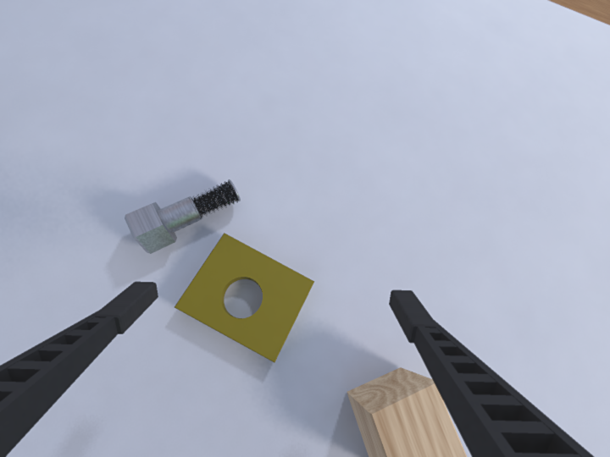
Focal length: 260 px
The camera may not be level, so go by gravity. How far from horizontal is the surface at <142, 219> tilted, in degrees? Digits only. 0
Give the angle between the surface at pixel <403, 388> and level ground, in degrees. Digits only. 90
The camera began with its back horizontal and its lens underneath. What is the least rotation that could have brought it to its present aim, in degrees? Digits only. 20
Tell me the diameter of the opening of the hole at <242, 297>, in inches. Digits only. 1
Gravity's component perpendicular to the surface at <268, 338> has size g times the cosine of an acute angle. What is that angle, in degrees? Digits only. 0
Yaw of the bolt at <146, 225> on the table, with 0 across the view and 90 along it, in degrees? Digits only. 31
